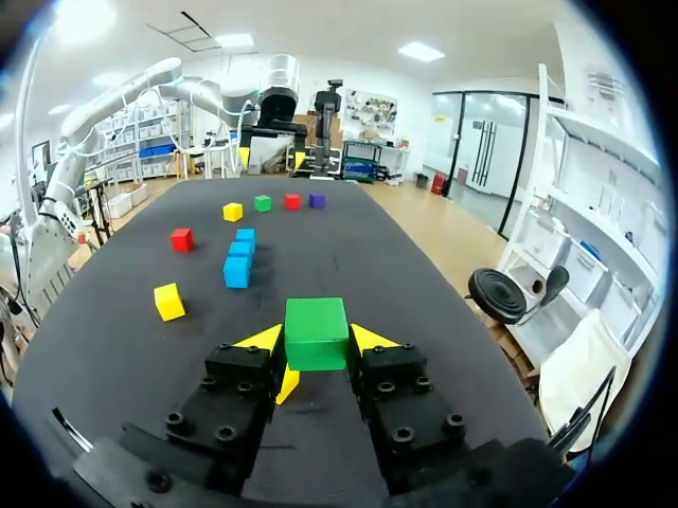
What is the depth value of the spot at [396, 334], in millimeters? About 236 millimeters from the camera.
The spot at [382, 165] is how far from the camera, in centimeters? I'd estimate 445.4 centimeters.
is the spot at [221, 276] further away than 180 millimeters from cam Yes.
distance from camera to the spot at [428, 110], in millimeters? Estimated at 4132 millimeters.
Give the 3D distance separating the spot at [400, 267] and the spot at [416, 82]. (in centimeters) Around 544.9 centimeters, point to point.
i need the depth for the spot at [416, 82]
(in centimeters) It's 375.5 centimeters away.
